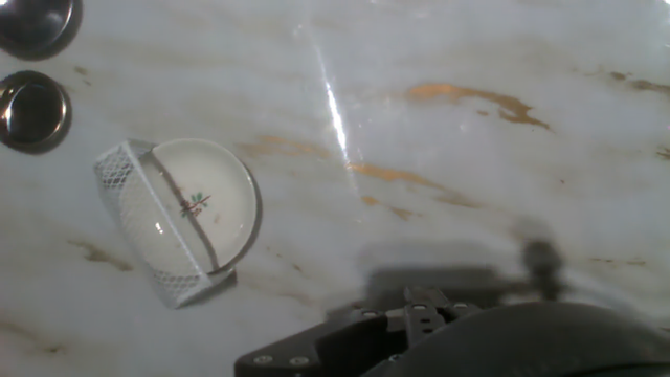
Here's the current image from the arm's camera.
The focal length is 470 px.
In the actual world, the spot at (115, 195) is how far from the spot at (617, 136)? Estimated: 369 millimeters.
In the actual world, the plate located at (215, 204) is how far from the box located at (136, 214)? Estimated: 57 millimeters.
In the actual world, the spot at (23, 322) is how far from the spot at (123, 315)? Estimated: 82 millimeters.
In the actual world, the spot at (389, 332) is how far from the spot at (236, 224)? Estimated: 251 millimeters.
checking depth order, the spot at (389, 332) or the spot at (617, 136) nearer the camera? Pretty sure it's the spot at (389, 332).
Give the depth of the box located at (136, 214) relative to the camera. The box located at (136, 214) sits about 331 millimeters away.
Give me the depth of the plate located at (215, 204). I'd say 364 millimeters.
